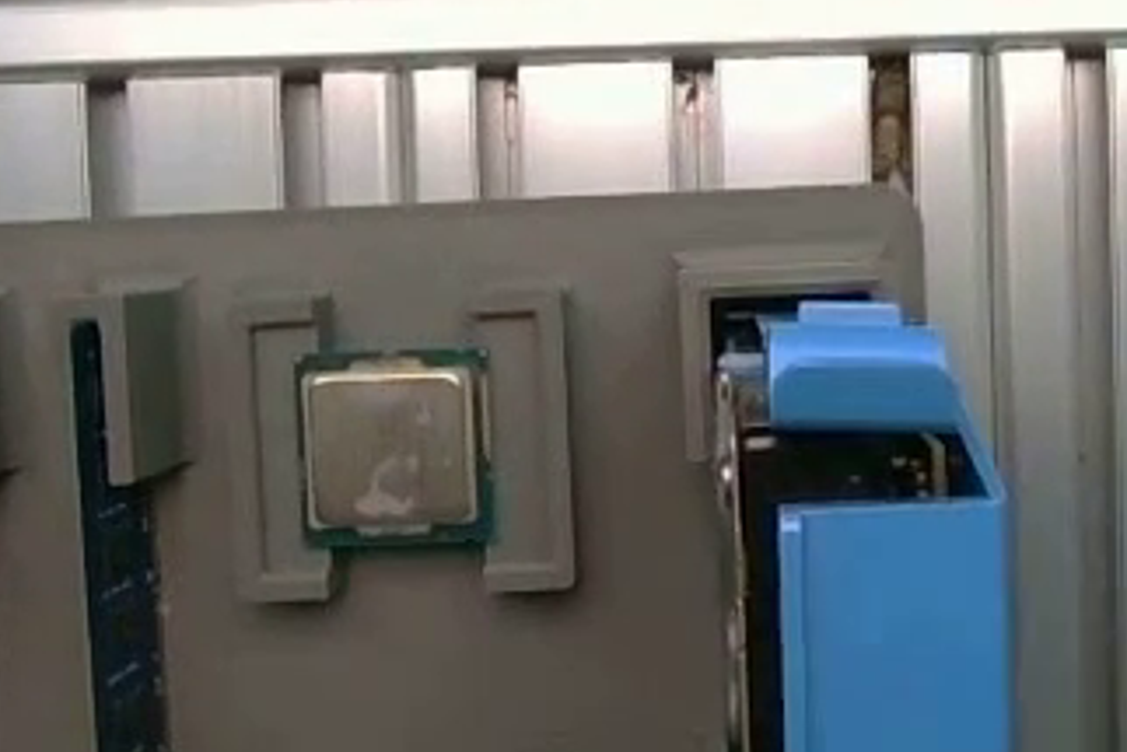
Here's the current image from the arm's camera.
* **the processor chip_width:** 3.4 cm
